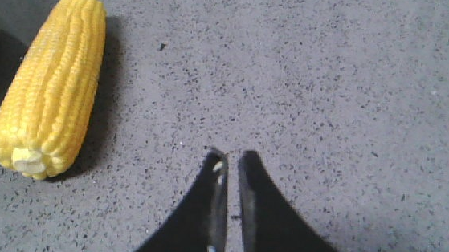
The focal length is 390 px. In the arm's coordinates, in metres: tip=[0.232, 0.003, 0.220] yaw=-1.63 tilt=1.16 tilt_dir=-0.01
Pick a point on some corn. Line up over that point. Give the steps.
Corn: at (40, 123)
Spot straight below the gripper: below the picture
Error right in the picture ≈ -0.112 m
Error up in the picture ≈ 0.076 m
Picture right, in the arm's axes = (cos(yaw), sin(yaw)) = (cos(-1.63), sin(-1.63)) = (-0.059, -0.998)
Picture up, in the arm's axes = (-sin(yaw), cos(yaw)) = (0.998, -0.059)
Move = error right × picture right + error up × picture up = -0.112 × (-0.059, -0.998) + 0.076 × (0.998, -0.059) = (0.082, 0.107) m
Target = tip + move = (0.232, 0.003) + (0.082, 0.107) = (0.314, 0.110) m
Distance to move = √(0.082² + 0.107²) = 0.135 m
Already lined up (within 0.02 m)? 0.135 ≥ 0.02, so no
